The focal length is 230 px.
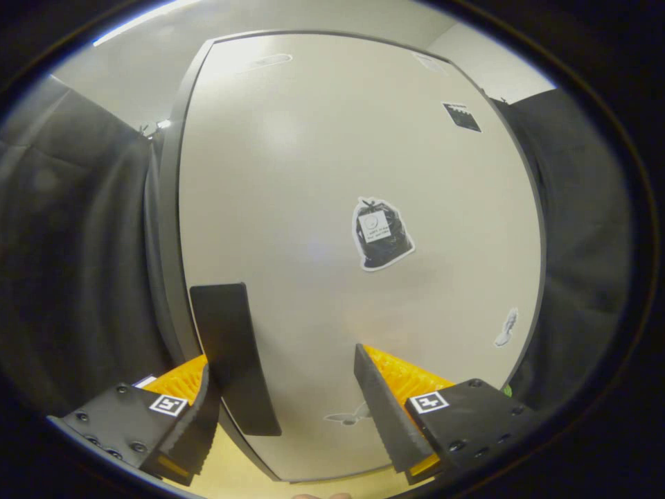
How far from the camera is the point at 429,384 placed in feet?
0.293

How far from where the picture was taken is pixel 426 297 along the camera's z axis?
0.499 feet

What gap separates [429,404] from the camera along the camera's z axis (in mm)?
65

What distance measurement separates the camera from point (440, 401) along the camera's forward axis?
0.213ft

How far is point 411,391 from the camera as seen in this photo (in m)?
0.086

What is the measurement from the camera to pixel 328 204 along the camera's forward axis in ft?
0.493

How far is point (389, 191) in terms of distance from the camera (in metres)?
0.155

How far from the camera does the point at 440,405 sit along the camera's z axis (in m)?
0.062
